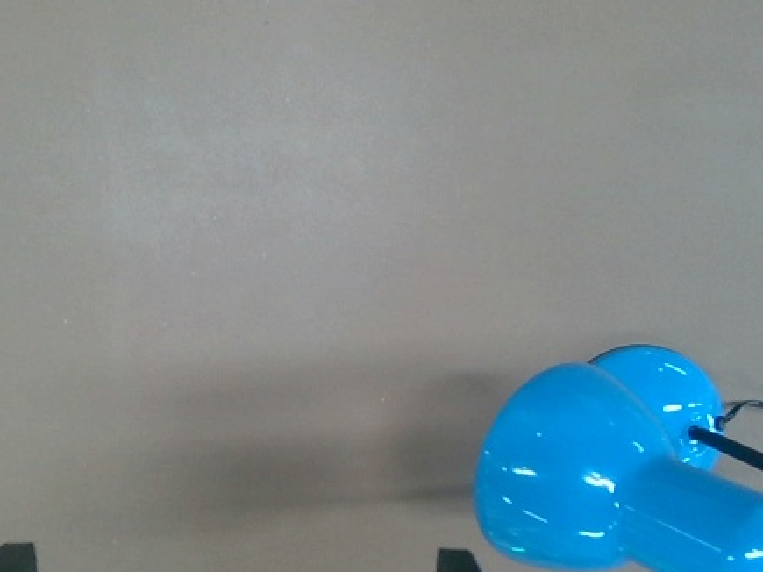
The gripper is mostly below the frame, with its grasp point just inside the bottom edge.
1. Quick check: fingertips to the lamp at (593, 479), along the approach axis, how far, in millimeters?
153 mm.
2. Which direction and how far sideways to align the fingertips with the lamp at (593, 479), in millimeters?
157 mm right.
